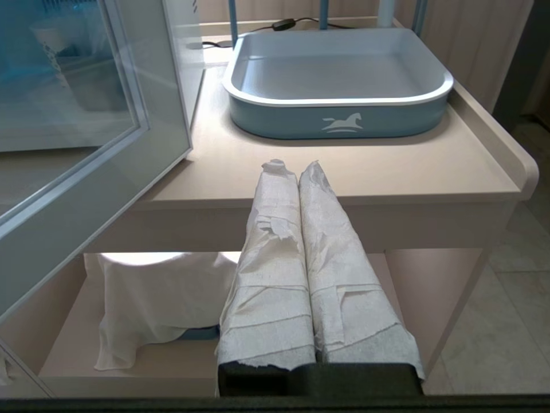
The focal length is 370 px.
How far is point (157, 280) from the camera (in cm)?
73.2
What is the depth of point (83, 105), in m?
0.519
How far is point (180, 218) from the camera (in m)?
0.473
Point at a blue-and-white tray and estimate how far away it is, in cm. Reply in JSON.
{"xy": [335, 86], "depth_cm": 68.9}
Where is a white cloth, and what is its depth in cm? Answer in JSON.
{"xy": [154, 309], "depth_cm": 76.8}
